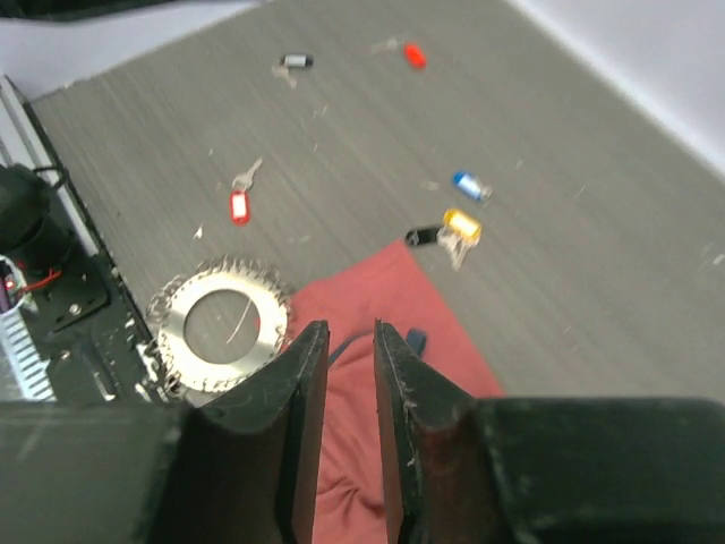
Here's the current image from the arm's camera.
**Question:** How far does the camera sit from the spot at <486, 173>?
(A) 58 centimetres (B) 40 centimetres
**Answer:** A

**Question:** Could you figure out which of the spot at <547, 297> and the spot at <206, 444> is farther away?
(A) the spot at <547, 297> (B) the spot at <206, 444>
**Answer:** A

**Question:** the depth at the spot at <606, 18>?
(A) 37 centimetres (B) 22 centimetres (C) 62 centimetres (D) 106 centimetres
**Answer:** C

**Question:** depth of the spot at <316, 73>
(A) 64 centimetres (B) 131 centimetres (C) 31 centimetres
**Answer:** A

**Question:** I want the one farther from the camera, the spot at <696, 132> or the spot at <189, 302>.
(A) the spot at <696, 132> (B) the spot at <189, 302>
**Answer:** A

